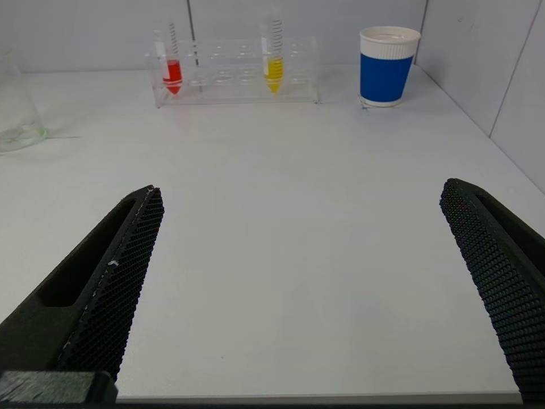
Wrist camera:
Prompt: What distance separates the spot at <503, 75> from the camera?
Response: 41.6 centimeters

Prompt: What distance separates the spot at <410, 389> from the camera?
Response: 21.1 centimeters

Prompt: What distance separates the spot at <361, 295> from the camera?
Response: 26.5 centimeters

